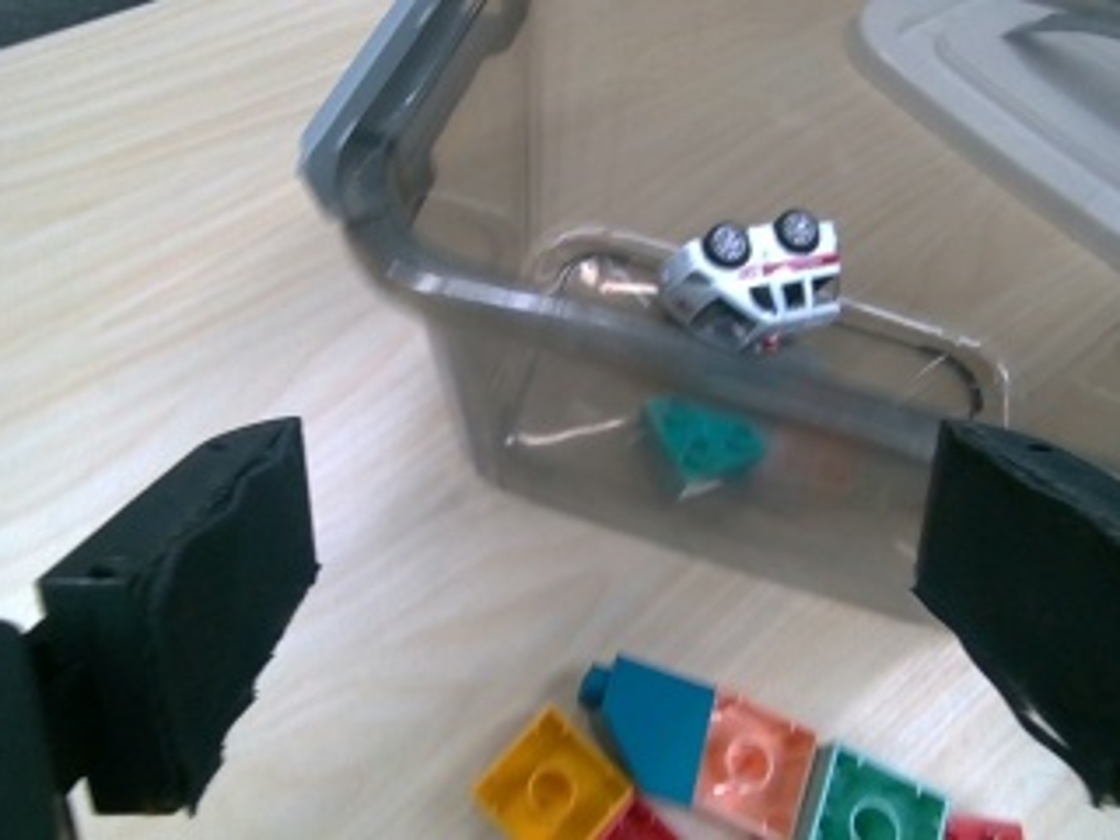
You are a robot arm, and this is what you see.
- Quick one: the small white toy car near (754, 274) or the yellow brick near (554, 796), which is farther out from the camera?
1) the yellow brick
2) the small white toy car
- 2
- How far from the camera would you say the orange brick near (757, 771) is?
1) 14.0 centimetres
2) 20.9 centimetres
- 2
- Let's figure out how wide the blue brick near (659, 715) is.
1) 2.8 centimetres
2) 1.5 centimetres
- 1
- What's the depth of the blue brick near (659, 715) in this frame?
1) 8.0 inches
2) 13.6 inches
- 1
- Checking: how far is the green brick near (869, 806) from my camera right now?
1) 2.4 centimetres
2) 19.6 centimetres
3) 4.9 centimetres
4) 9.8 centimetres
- 2
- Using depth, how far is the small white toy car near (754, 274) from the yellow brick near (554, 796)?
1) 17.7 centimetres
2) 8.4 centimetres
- 1
